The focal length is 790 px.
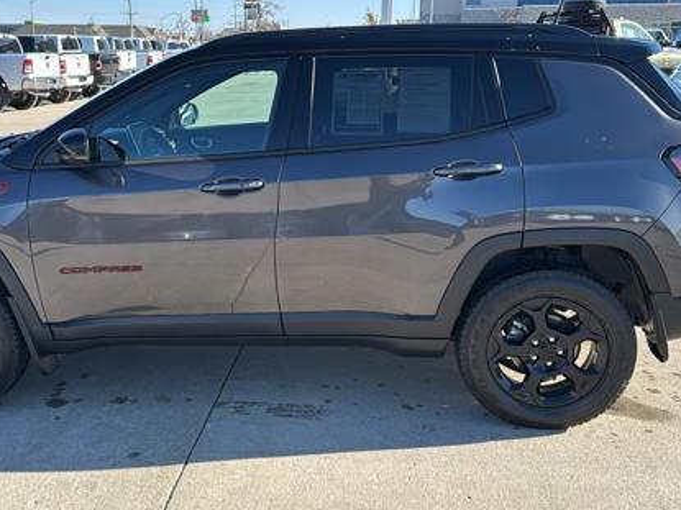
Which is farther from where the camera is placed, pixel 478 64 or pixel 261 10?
pixel 261 10

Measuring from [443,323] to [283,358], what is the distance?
1.20m

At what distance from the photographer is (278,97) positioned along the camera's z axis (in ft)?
11.7

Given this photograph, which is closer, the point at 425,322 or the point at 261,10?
the point at 425,322

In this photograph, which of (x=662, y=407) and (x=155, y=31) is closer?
(x=662, y=407)

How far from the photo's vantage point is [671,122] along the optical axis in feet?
11.4

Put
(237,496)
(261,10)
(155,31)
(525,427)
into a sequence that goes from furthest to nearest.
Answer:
(155,31) → (261,10) → (525,427) → (237,496)

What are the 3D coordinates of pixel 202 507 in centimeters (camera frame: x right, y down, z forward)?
(-53, 98, 301)

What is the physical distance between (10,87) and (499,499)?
20357mm

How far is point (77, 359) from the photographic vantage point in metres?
4.41

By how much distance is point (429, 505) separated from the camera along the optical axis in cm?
306

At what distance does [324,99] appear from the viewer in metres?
3.53

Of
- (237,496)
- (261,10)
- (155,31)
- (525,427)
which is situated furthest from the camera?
(155,31)

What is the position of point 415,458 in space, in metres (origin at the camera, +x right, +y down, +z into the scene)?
(0.32, 0.87, 3.39)

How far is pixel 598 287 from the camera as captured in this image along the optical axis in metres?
3.54

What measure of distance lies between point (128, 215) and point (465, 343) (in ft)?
5.31

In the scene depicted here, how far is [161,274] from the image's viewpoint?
3.51 m

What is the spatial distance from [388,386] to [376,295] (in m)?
0.76

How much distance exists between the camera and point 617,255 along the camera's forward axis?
142 inches

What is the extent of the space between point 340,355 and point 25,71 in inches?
728

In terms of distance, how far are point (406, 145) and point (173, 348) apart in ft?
6.48

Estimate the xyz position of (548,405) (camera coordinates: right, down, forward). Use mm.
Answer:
(945, 688, 3651)

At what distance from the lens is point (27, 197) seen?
136 inches
